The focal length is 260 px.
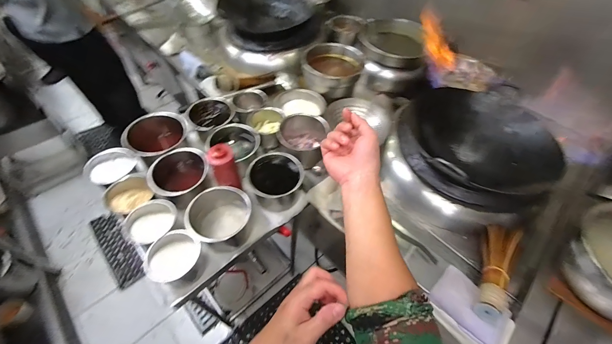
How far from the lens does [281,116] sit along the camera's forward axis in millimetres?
897

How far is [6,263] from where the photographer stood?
3.510ft

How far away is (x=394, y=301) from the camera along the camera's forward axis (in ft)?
0.995

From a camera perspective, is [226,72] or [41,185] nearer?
[226,72]

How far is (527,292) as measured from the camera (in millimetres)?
685

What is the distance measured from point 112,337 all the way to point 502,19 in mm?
2253

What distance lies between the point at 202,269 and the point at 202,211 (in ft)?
0.484

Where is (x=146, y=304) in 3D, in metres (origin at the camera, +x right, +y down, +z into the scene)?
(-0.814, 0.676, 1.349)

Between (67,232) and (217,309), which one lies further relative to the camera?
(67,232)

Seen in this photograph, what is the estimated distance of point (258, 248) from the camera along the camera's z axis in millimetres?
1424

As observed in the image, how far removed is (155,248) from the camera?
0.638 meters

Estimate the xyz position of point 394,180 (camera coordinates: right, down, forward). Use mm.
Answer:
(310, 29, 920)

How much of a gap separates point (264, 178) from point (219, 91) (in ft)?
1.623

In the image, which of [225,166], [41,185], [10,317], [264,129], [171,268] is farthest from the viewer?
[41,185]

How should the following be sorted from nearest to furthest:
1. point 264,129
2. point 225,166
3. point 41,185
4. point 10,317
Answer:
point 225,166, point 264,129, point 10,317, point 41,185

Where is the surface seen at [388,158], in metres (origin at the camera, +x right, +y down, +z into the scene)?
(0.289, -0.046, 0.928)

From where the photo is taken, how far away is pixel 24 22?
4.133ft

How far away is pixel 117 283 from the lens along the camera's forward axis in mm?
1403

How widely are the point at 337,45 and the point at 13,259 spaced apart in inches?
61.56

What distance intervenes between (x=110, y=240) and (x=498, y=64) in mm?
2178

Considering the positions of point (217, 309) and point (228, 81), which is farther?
point (217, 309)

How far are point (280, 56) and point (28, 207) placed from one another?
1769 mm

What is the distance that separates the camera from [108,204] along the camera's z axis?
726 millimetres
